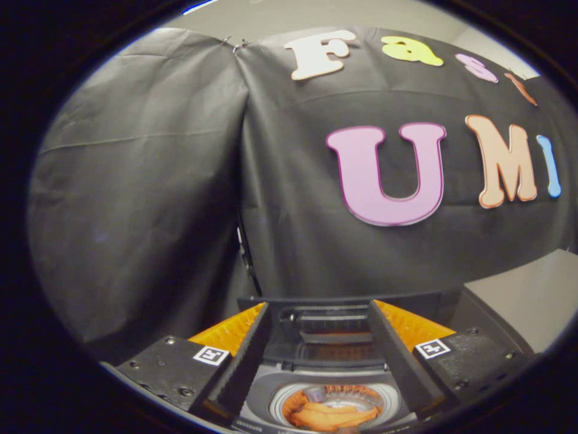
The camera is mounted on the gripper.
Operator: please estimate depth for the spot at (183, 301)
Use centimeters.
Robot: I'd estimate 33.8 centimeters.
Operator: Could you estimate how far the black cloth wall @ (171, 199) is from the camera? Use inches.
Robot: Its depth is about 13.3 inches.
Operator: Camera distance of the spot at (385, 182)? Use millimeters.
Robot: The spot at (385, 182) sits about 433 millimeters away.
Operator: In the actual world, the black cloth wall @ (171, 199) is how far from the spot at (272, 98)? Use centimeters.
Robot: About 44.0 centimeters apart.
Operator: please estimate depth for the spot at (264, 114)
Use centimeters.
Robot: Depth: 50.5 centimeters.
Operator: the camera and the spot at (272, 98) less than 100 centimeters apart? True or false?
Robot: True
